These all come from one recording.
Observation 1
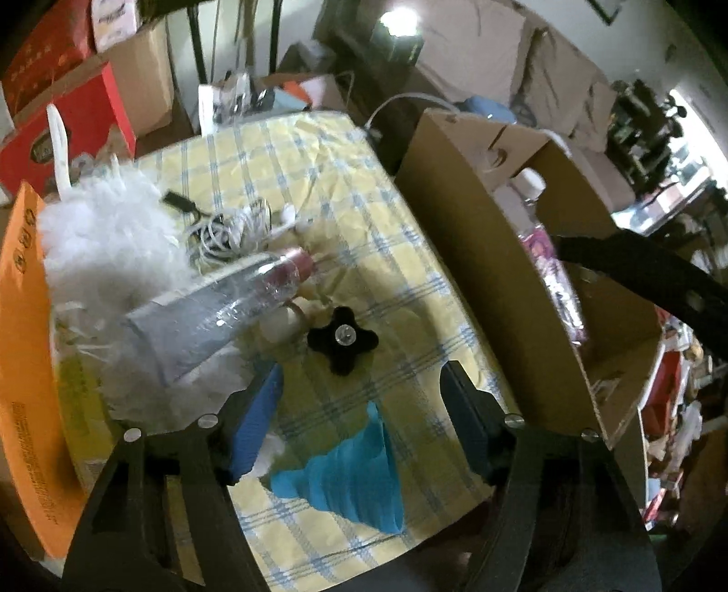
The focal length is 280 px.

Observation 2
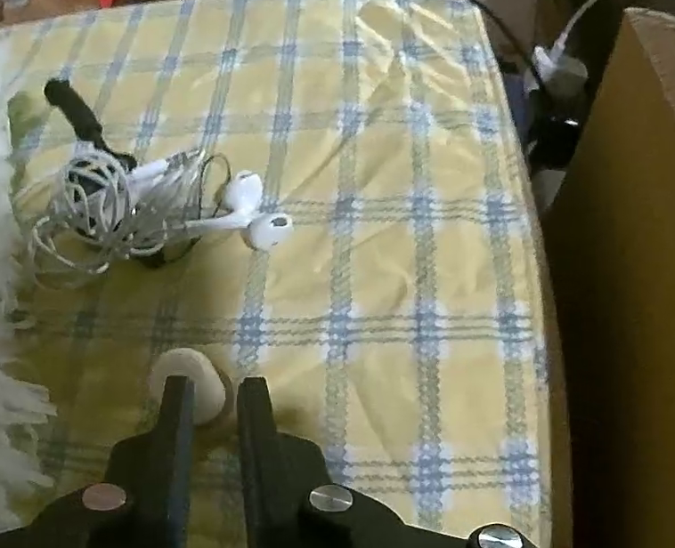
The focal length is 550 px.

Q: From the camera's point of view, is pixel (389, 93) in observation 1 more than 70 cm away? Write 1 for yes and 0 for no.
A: 0
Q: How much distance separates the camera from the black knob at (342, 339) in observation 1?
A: about 16.7 cm
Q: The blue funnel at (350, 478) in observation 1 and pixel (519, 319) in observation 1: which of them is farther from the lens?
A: pixel (519, 319) in observation 1
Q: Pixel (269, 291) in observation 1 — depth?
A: about 14.2 cm
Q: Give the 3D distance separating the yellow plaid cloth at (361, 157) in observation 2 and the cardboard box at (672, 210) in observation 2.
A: about 11.9 cm
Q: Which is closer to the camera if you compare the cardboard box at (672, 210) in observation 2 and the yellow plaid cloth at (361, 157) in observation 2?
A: the cardboard box
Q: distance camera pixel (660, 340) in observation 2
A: about 15.1 cm
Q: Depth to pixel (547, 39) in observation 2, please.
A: about 54.2 cm
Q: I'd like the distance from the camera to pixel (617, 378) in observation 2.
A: about 17.6 cm
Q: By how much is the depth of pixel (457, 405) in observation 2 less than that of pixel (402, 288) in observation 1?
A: 4.5 cm
